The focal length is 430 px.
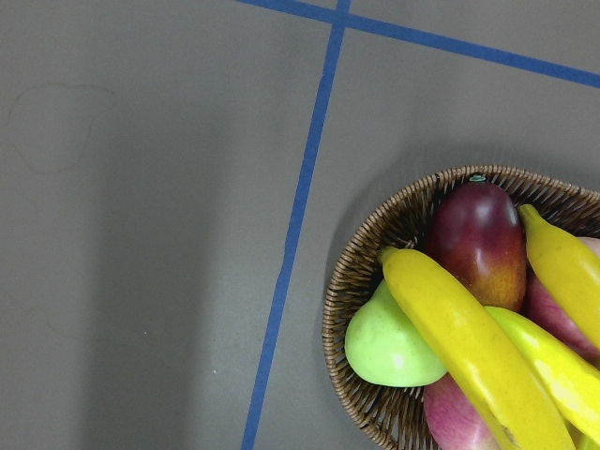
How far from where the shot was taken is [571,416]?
0.239 meters

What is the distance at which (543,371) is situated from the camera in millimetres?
244

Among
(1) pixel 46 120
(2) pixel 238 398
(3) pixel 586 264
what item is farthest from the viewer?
(2) pixel 238 398

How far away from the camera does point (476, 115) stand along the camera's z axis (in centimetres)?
34.0

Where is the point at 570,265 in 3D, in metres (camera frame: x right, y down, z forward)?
(0.161, 0.025, 0.257)

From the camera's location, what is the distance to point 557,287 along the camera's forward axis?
0.263 meters

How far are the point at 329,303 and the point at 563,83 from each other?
25.3cm

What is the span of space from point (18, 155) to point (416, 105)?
308 millimetres

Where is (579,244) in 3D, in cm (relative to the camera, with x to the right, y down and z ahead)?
(16.9, 1.2, 26.1)

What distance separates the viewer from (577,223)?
331 millimetres

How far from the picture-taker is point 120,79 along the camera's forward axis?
12.83 inches

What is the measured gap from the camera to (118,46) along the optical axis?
0.323 m

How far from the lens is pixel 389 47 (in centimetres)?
33.2

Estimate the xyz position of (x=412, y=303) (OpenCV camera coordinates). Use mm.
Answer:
(66, 47, 257)

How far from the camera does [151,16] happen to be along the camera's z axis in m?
0.322

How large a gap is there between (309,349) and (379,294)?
8.8cm

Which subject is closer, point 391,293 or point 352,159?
point 391,293

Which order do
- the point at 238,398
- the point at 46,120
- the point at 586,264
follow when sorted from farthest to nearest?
the point at 238,398, the point at 46,120, the point at 586,264

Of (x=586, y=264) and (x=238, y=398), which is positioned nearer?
(x=586, y=264)

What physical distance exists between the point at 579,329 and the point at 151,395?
0.313 m

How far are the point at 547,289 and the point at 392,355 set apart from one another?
10.8cm

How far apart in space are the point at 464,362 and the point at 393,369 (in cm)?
5.6
